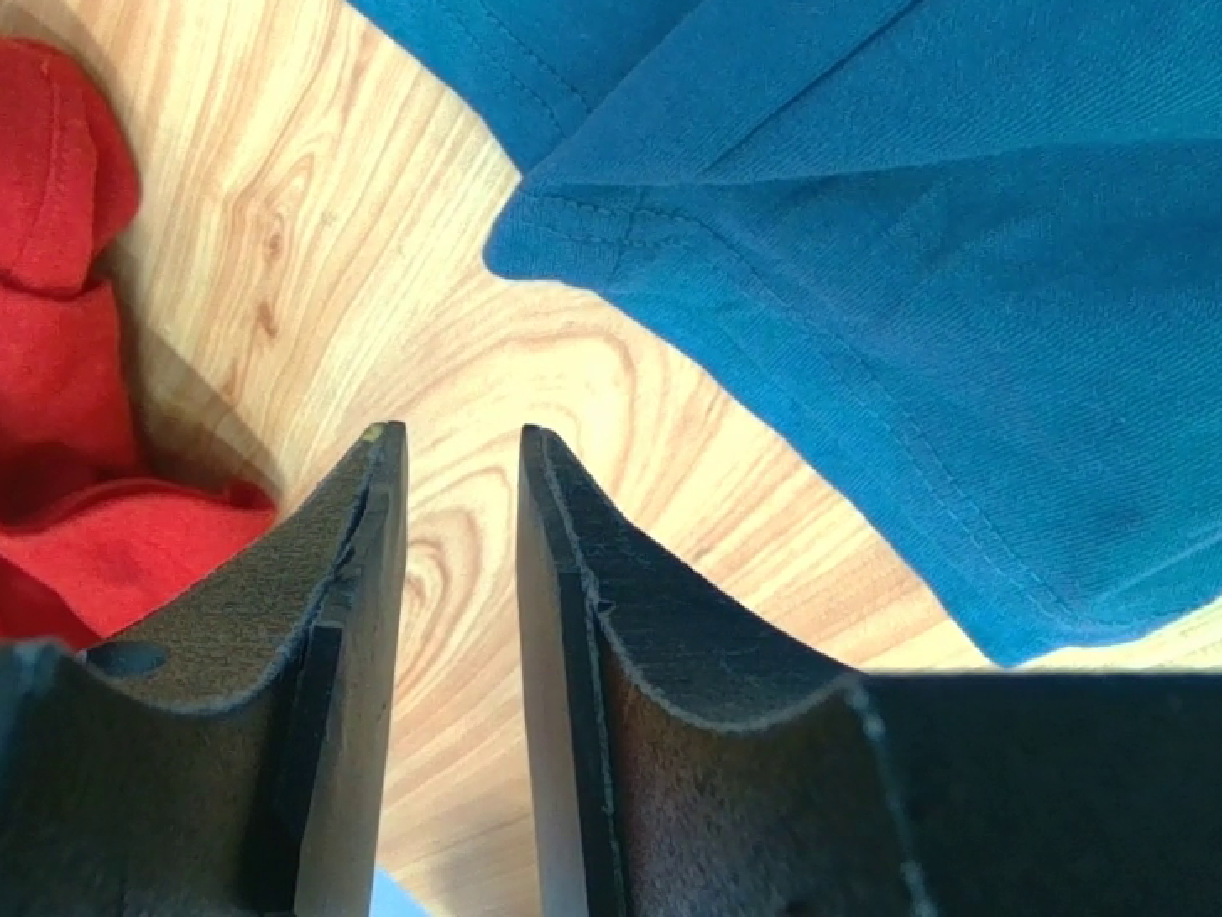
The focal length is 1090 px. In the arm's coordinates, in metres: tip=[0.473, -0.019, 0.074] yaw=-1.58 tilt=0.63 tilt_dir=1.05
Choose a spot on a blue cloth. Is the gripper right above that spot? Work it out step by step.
Blue cloth: pixel (971, 20)
Going straight down, the gripper lands at: (627, 297)
Error right in the image ~ 0.041 m
Error up in the image ~ 0.055 m
Image right, in the arm's axes = (cos(yaw), sin(yaw)) = (cos(-1.58), sin(-1.58)) = (-0.009, -1.000)
Image up, in the arm's axes = (-sin(yaw), cos(yaw)) = (1.000, -0.009)
Move = error right * image right + error up * image up = 0.041 * (-0.009, -1.000) + 0.055 * (1.000, -0.009) = (0.055, -0.041) m
New position = tip + move = (0.473, -0.019) + (0.055, -0.041) = (0.528, -0.060) m
Length of the move = sqrt(0.055**2 + (-0.041)**2) = 0.069 m
Lined up (within 0.02 m)? 0.069 >= 0.02, so no
